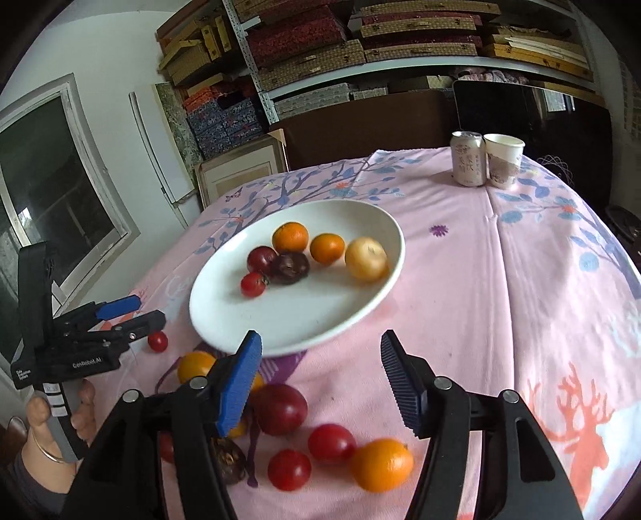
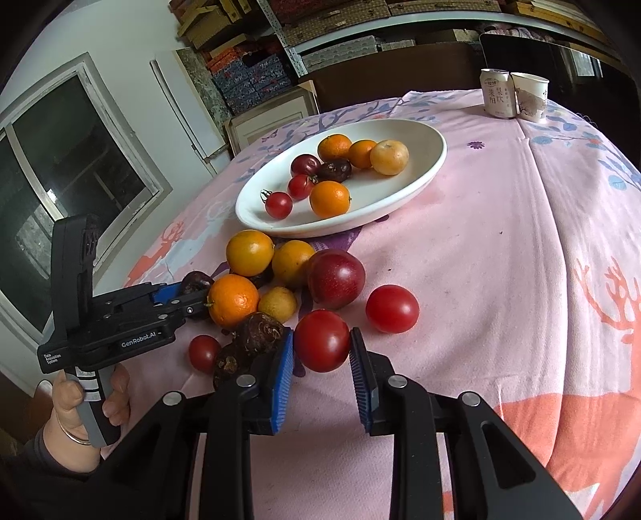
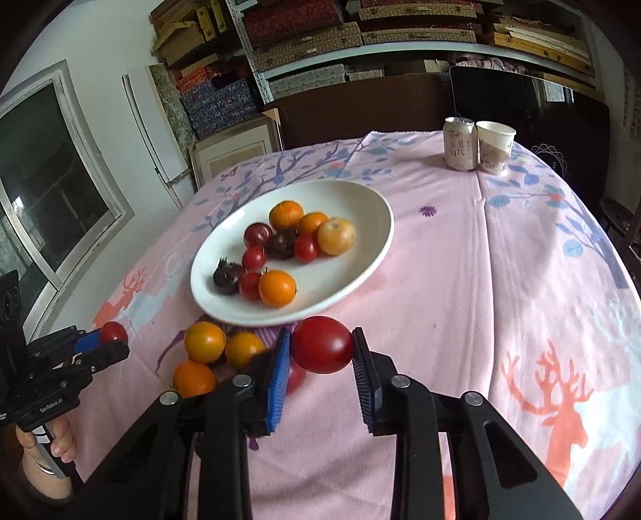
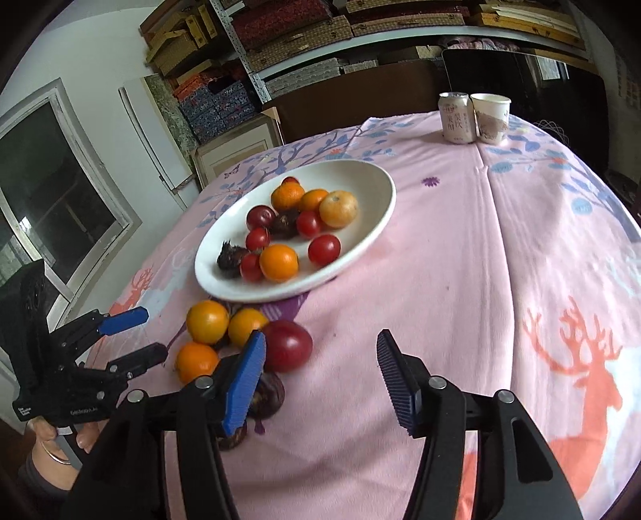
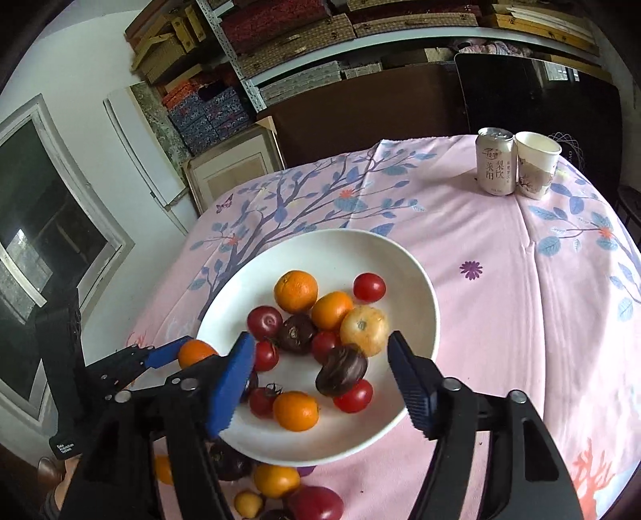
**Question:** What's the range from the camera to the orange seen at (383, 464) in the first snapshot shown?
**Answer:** roughly 0.103 m

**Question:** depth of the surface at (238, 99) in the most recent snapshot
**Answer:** roughly 1.004 m

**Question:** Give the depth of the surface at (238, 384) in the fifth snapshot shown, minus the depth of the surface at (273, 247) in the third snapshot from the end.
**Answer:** -0.203 m

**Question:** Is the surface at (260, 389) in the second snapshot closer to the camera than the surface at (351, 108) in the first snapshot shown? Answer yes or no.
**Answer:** yes

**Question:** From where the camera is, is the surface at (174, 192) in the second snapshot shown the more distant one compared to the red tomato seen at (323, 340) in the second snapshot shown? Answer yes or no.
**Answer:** yes

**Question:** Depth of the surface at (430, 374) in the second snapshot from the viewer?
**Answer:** roughly 0.117 m

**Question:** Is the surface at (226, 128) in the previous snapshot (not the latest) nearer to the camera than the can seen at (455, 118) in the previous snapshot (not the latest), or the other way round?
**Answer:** the can seen at (455, 118) in the previous snapshot (not the latest)

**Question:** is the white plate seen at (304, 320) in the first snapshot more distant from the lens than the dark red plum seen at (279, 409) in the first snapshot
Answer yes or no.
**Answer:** yes

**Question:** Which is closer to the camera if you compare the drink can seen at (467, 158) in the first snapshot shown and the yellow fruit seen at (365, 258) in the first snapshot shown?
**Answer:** the yellow fruit

